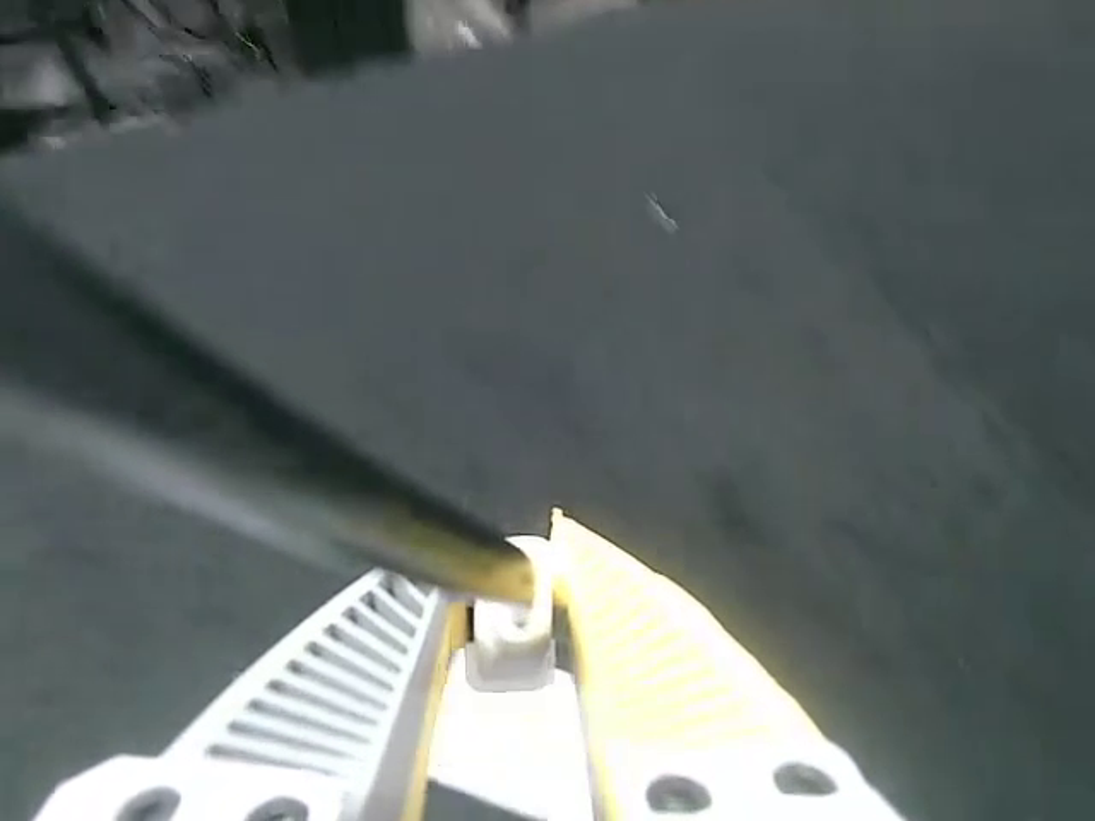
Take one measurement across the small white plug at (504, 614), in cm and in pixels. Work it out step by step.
Real span ≈ 1.2 cm
Endpoints: (473, 614), (551, 614)
Span in pixels = 551 − 473 = 78 px
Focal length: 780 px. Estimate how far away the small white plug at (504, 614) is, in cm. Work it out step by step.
Depth = focal length × real span / span in pixels = 780 × 1.2 / 78 = 12.0 cm
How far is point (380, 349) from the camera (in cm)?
25.7
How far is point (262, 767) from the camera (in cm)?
7.3
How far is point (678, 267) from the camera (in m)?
0.27
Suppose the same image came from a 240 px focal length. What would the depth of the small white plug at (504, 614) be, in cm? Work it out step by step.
Depth = focal length × real span / span in pixels = 240 × 1.2 / 78 = 3.7 cm
